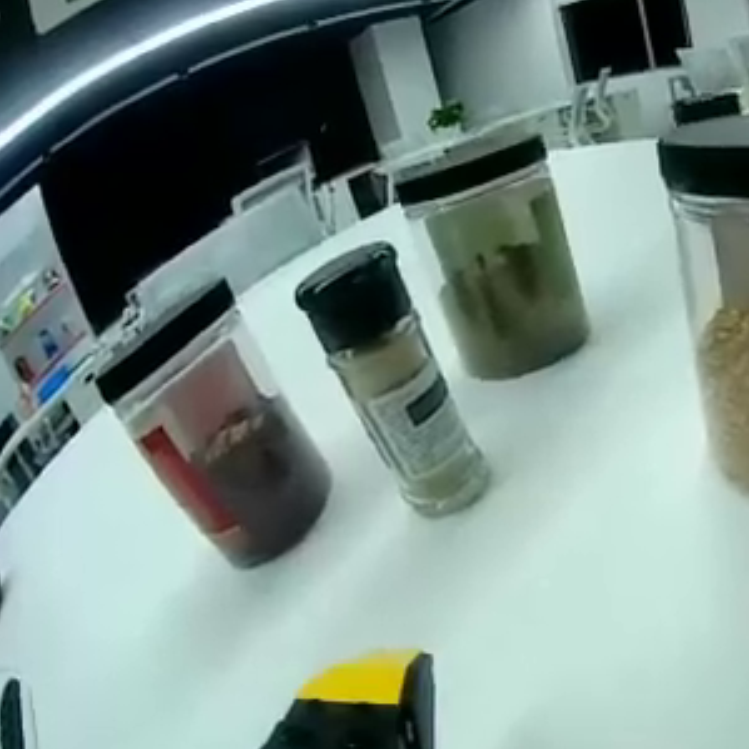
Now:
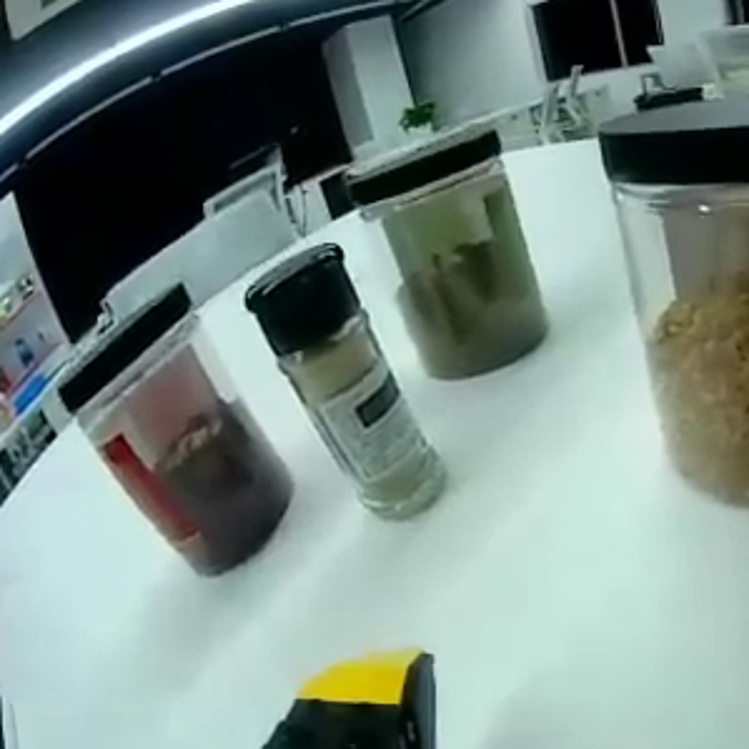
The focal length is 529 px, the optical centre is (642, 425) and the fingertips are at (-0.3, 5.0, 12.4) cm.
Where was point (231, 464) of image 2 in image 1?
[270, 459]
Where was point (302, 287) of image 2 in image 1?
[356, 286]
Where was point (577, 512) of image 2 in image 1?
[622, 512]
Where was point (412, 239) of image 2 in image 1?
[457, 239]
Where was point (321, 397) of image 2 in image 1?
[371, 394]
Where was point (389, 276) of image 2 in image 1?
[432, 276]
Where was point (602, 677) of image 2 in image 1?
[642, 676]
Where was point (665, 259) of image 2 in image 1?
[714, 267]
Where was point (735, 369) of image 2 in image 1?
out of view
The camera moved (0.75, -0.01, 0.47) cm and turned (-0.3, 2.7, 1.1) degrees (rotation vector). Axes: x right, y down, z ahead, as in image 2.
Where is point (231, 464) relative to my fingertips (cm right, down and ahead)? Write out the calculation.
Match in image 1: (270, 459)
Lens distortion: too large to triangulate
Depth by eye ≈ 18.3 cm
Right of the camera ≈ -18.4 cm
Down from the camera ≈ 1.7 cm
From the fingertips = (right, down, depth) − fingertips = (-18.4, 1.7, 18.3) − (-0.3, 5.0, 12.4) = (-18.1, -3.3, 5.9) cm
Between the fingers? no
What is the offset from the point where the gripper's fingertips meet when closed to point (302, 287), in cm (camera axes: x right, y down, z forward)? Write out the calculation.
Match in image 1: (356, 286)
Lens distortion: too large to triangulate
Depth by eye ≈ 14.1 cm
Right of the camera ≈ -11.0 cm
Down from the camera ≈ -4.5 cm
From the fingertips = (right, down, depth) − fingertips = (-11.0, -4.5, 14.1) − (-0.3, 5.0, 12.4) = (-10.7, -9.5, 1.7) cm
Between the fingers? no
